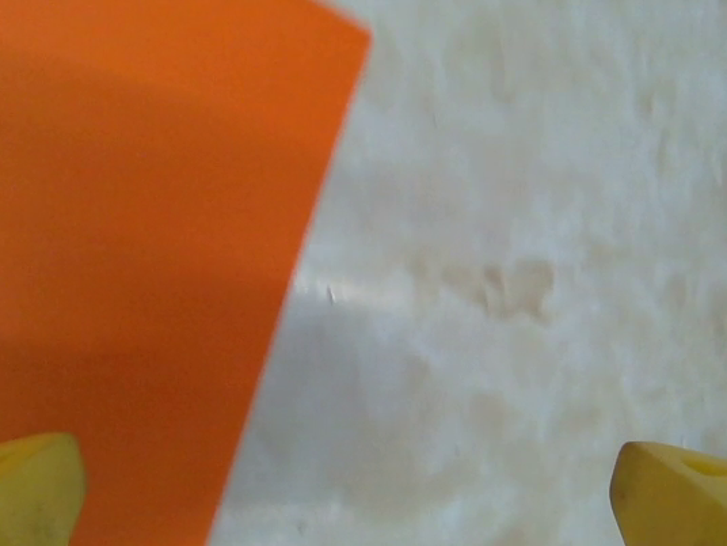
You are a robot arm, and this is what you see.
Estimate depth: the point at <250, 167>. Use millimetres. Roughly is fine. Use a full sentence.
The camera sees the point at <250, 167> at a depth of 164 mm.
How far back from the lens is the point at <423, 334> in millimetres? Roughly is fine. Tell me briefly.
The point at <423, 334> is at a depth of 203 mm.
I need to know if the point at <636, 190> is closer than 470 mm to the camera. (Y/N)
Y
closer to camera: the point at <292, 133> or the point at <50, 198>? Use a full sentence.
Of the two, the point at <292, 133> and the point at <50, 198>, the one nearest the camera is the point at <50, 198>.
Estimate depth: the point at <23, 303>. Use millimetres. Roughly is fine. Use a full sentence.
In camera coordinates, the point at <23, 303> has a depth of 138 mm.
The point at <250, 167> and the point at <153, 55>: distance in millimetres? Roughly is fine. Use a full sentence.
In the real scene, the point at <250, 167> and the point at <153, 55> are separated by 41 mm, point to point.
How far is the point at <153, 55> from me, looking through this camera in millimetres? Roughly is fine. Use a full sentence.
The range from the camera to the point at <153, 55> is 147 mm.
